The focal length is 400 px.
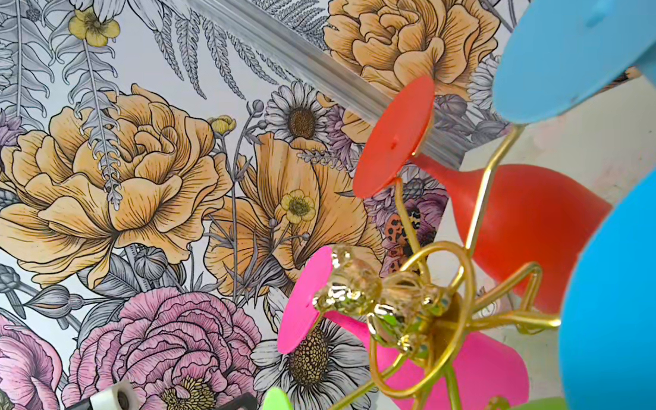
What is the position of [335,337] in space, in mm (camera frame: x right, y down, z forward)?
(13, 235, 721)

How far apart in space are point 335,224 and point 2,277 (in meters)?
0.537

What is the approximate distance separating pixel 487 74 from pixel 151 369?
0.678 meters

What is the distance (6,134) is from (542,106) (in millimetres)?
706

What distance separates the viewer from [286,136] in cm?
74.7

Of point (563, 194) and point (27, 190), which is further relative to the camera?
point (27, 190)

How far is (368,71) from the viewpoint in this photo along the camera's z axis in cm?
76.5

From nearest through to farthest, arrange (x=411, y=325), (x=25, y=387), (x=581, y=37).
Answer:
1. (x=581, y=37)
2. (x=411, y=325)
3. (x=25, y=387)

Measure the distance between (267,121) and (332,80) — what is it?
0.460 feet

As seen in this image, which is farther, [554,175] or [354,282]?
[554,175]

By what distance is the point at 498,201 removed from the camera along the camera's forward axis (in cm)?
25.7

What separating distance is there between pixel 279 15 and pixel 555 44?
64.8 centimetres

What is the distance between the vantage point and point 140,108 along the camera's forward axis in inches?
26.04

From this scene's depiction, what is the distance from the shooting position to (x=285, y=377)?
2.217ft

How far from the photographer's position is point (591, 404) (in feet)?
0.252

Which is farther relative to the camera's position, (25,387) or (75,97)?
(75,97)

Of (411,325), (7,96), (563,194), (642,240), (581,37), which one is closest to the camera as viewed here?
(642,240)

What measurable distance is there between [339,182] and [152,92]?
350 millimetres

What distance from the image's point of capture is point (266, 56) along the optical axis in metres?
0.756

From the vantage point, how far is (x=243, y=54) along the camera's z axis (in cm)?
74.1

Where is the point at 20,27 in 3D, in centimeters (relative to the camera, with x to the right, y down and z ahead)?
(-46.0, -24.2, 61.9)

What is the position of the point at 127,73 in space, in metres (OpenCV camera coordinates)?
(-0.324, -0.190, 0.664)

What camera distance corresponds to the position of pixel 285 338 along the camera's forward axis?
0.267 metres
